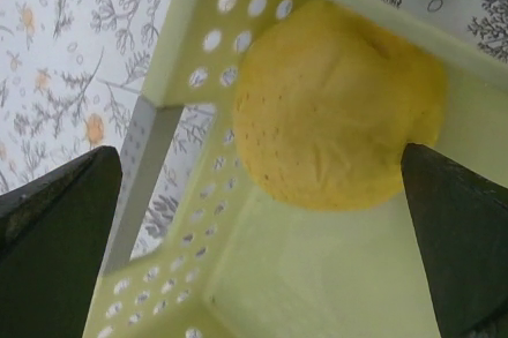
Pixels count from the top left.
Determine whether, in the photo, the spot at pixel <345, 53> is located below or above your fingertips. above
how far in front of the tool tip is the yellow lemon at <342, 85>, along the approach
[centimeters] 1.5cm
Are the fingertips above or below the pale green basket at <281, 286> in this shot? above
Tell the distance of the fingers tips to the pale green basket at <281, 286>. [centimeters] 12.5cm
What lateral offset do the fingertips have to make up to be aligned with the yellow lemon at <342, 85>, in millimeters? right: 24mm
